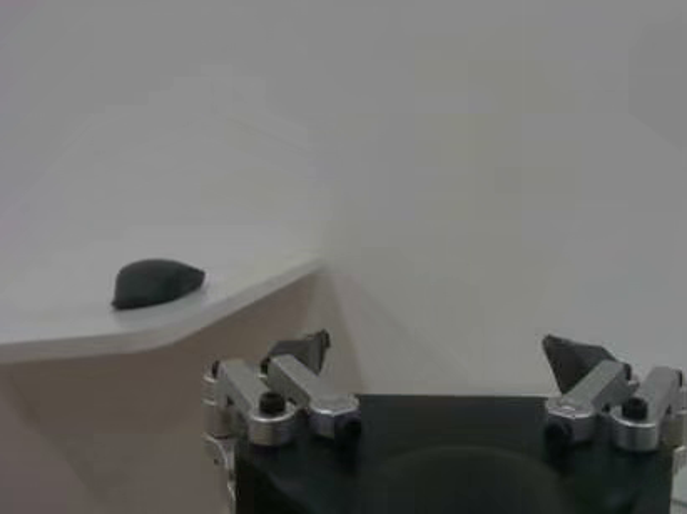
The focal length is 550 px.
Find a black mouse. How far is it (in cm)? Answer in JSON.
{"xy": [156, 281], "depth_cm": 52.2}
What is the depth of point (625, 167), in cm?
65.5
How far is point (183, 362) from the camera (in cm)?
77.6
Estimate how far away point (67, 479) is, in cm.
83.1
